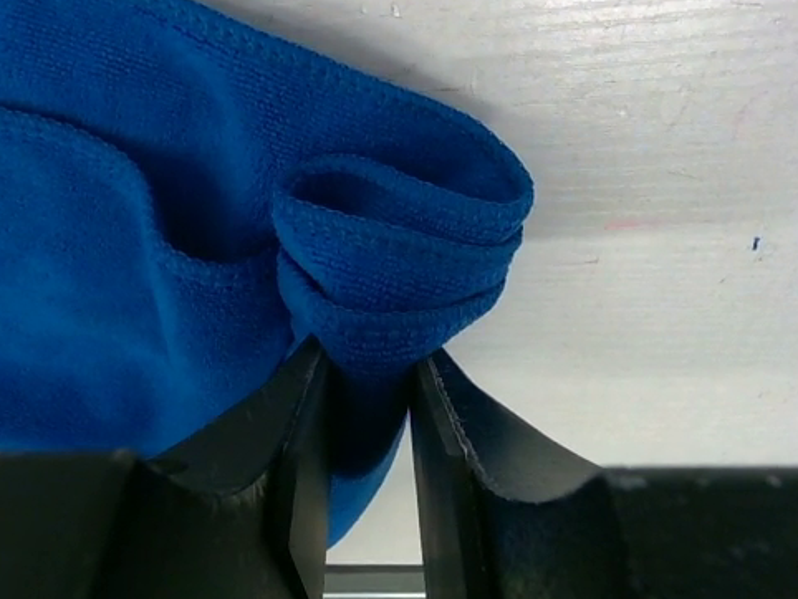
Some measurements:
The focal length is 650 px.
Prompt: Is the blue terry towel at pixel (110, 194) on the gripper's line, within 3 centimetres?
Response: No.

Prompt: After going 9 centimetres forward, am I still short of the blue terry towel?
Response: No.

